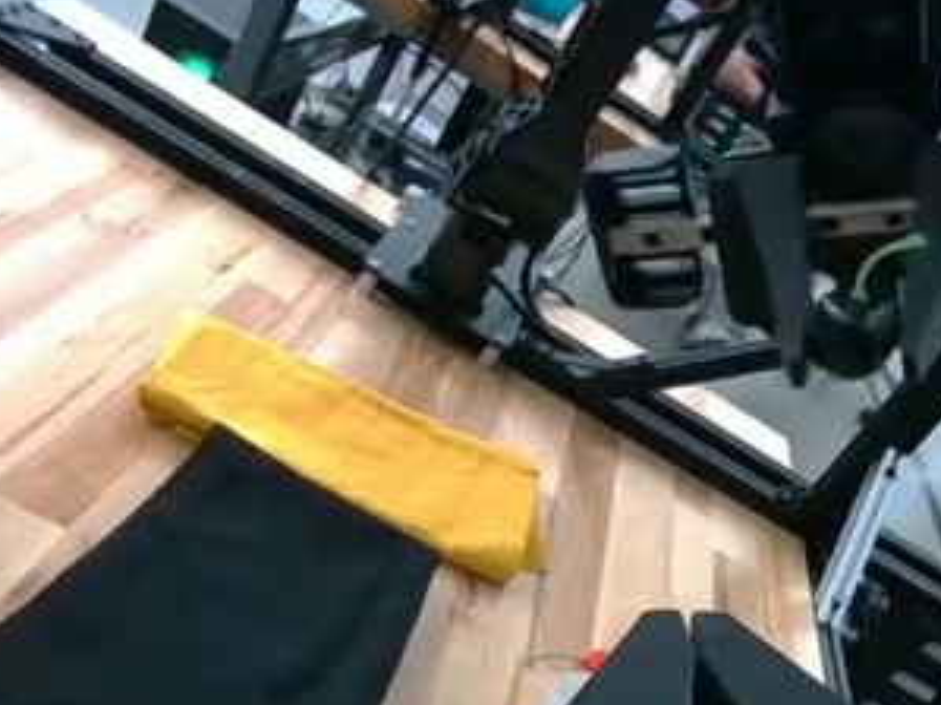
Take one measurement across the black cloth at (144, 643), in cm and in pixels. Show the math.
Real size ≈ 15.3 cm
Edge pixels: (15, 614), (383, 698)
Size in pixels = sqrt((383 - 15)^2 + (698 - 614)^2) = 377 px
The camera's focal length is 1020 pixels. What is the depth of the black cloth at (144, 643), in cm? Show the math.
Distance = focal length * real size / size in pixels = 1020 * 15.3 / 377 = 41.4 cm
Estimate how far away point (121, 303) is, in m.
0.60
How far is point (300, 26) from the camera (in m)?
1.85
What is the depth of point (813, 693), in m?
0.08
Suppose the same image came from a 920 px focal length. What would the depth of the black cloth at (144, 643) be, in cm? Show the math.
Distance = focal length * real size / size in pixels = 920 * 15.3 / 377 = 37.3 cm
